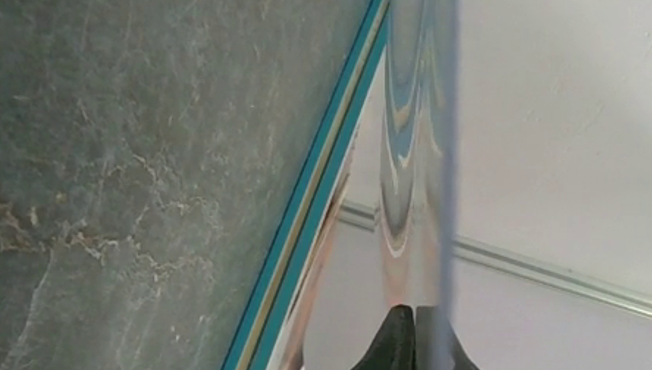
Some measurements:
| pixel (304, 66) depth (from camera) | 29.8cm |
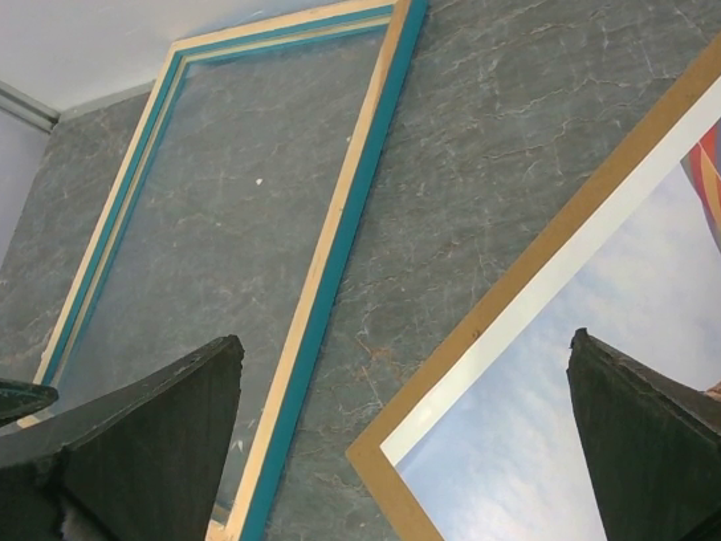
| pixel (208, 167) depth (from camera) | 57.0cm |
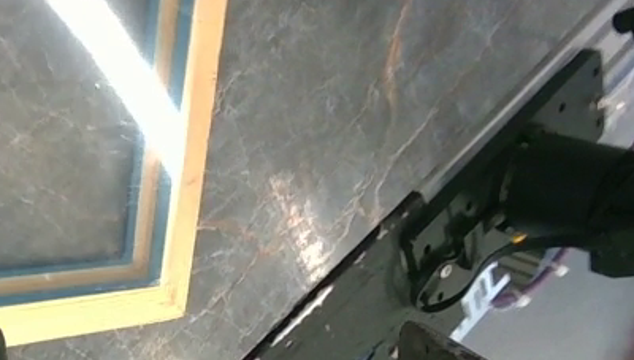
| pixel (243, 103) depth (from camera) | 29.4cm |
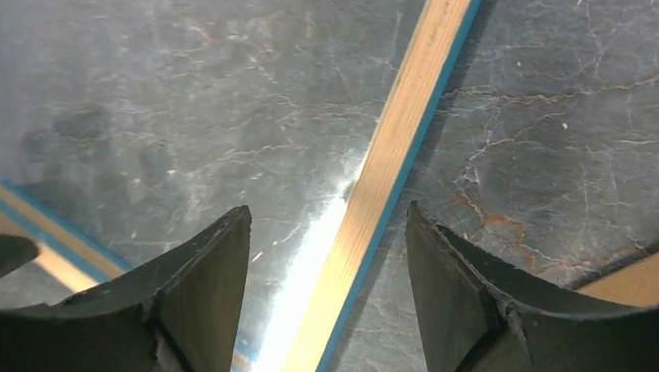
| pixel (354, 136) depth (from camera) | 19.6cm |
